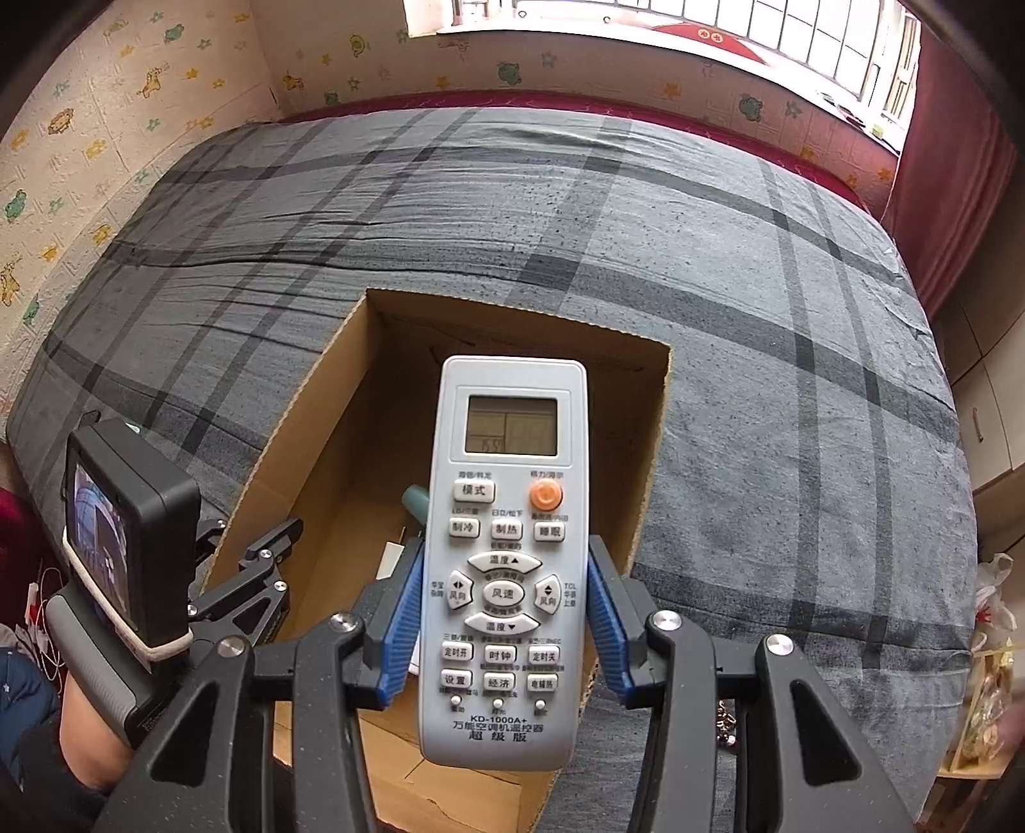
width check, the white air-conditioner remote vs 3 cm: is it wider Yep
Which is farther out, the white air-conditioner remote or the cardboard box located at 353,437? cardboard box
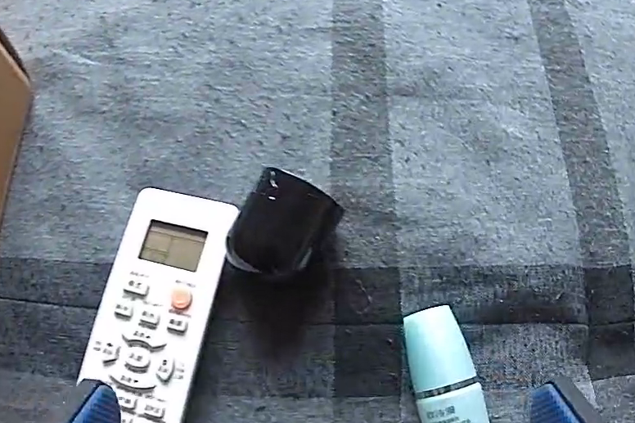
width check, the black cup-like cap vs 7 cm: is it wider Nope
